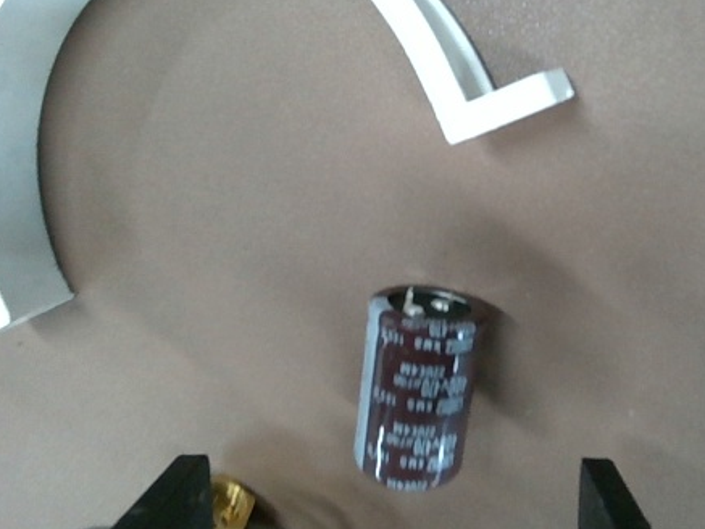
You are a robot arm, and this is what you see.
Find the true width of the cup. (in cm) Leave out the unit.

Not visible.

Point to a white curved bracket, then give the depth in cm.

[26, 71], 18.3 cm

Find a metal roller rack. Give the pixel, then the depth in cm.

No metal roller rack in view.

